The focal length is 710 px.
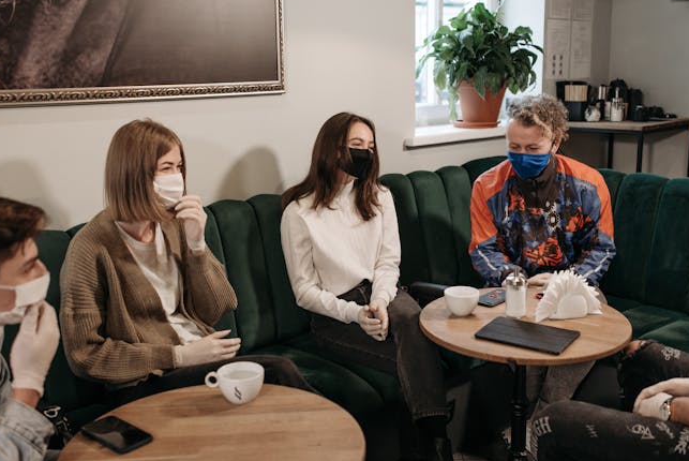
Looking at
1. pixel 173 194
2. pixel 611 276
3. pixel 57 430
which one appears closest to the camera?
pixel 57 430

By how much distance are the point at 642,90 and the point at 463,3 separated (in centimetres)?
138

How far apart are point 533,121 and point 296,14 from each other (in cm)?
100

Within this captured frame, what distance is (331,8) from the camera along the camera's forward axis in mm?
2825

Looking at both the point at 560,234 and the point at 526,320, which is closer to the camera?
the point at 526,320

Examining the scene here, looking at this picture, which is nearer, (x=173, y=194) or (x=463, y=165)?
(x=173, y=194)

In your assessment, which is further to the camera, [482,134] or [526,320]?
[482,134]

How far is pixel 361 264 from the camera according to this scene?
2421 millimetres

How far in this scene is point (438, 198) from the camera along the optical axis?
2.96 m

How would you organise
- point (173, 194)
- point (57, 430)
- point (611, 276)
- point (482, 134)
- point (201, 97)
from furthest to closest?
point (482, 134), point (611, 276), point (201, 97), point (173, 194), point (57, 430)

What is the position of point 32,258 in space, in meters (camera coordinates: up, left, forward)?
(-0.05, 0.53, 1.20)

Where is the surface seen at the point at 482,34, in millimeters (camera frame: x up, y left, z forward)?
(914, -646, 3303)

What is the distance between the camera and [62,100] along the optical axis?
215cm

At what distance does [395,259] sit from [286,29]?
0.98m

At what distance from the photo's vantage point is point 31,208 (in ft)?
3.93

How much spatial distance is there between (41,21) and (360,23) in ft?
4.35

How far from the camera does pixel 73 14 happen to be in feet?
7.02

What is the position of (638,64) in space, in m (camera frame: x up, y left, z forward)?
(1.03, -1.82, 4.40)

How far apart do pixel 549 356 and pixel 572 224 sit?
0.92 m

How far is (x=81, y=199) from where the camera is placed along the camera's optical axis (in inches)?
88.7

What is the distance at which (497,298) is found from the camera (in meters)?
2.14

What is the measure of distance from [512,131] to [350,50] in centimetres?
85

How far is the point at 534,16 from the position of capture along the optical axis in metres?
3.88
